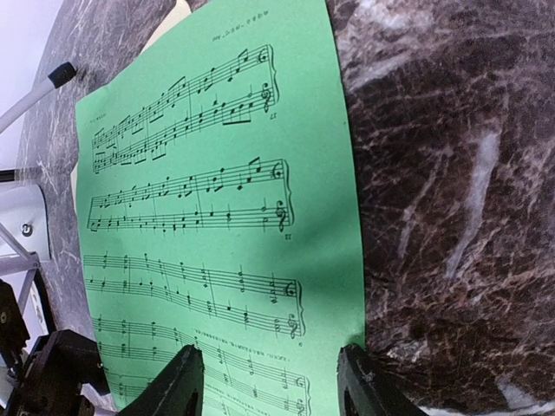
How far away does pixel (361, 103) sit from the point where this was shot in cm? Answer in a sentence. Pixel (361, 103) sits about 8.2 centimetres away.
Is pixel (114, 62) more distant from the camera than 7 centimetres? yes
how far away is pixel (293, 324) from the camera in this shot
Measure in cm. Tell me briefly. Maybe 10.5 centimetres.
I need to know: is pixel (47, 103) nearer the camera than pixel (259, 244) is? no
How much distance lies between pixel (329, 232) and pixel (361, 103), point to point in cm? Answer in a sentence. They're about 4.1 centimetres apart.
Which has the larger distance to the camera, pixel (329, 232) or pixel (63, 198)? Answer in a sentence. Pixel (63, 198), it's more distant.
